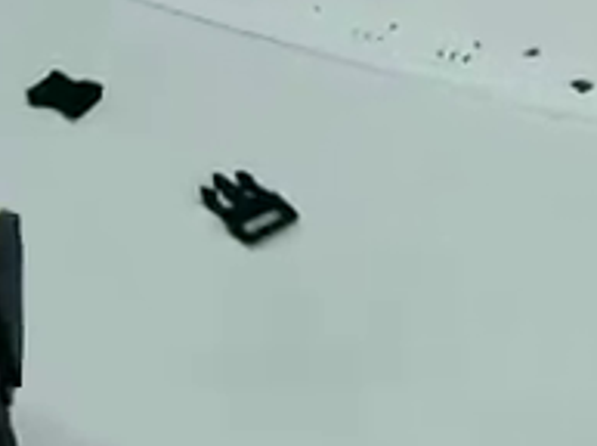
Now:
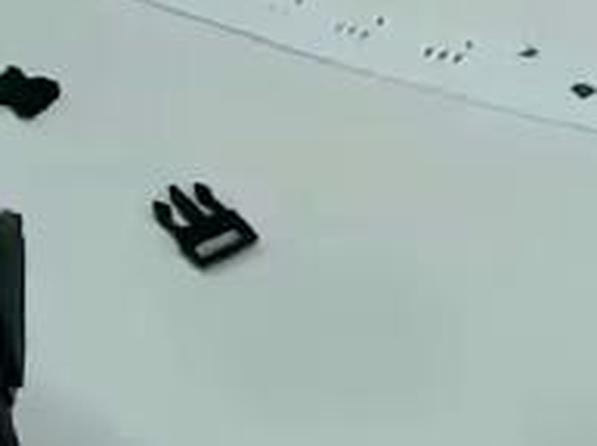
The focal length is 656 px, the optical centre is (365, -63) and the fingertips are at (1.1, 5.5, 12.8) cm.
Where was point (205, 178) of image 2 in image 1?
[246, 166]
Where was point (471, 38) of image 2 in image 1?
[479, 40]
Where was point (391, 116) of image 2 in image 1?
[409, 109]
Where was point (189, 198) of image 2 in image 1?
[233, 183]
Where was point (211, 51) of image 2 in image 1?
[239, 55]
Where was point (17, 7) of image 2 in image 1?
[48, 17]
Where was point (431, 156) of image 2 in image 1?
[448, 144]
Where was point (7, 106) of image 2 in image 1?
[53, 108]
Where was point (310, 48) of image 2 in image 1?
[331, 50]
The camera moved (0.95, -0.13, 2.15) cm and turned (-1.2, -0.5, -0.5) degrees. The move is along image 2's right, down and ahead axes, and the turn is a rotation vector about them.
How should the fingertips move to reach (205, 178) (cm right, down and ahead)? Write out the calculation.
Match in image 1: (246, 166)
Lens distortion: noticeable, but triangulation still works here
Without the rotation = (246, 166) rotated by (1.2, 0.5, 0.5) degrees = (251, 149)
Shift in x = 251 - 205 = 46 px
Pixels from centre = 251 - 365 = -114 px
Depth = (focal length * move right - pixels from centre * move ahead) / shift = (656 * 0.95 - (-114) * 2.15) / 46 = (623.2 - (-245.1)) / 46 = 868.3 / 46 = 18.9 cm
Right of the camera: about -4.9 cm
Down from the camera: about 7.5 cm
From the fingertips = (right, down, depth) - fingertips = (-4.9, 7.5, 18.9) - (1.1, 5.5, 12.8) = (-6.0, 2.0, 6.1) cm
Between the fingers? no
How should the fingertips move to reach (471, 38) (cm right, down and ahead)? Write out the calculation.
Match in image 1: (479, 40)
Lens distortion: small
Without the rotation = (479, 40) rotated by (1.2, 0.5, 0.5) degrees = (484, 27)
Shift in x = 484 - 471 = 13 px
Pixels from centre = 484 - 365 = 119 px
Depth = (focal length * move right - pixels from centre * move ahead) / shift = (656 * 0.95 - 119 * 2.15) / 13 = (623.2 - 255.85) / 13 = 367.35 / 13 = 28.3 cm
Right of the camera: about 4.7 cm
Down from the camera: about 4.4 cm
From the fingertips = (right, down, depth) - fingertips = (4.7, 4.4, 28.3) - (1.1, 5.5, 12.8) = (3.6, -1.1, 15.5) cm
Between the fingers? no
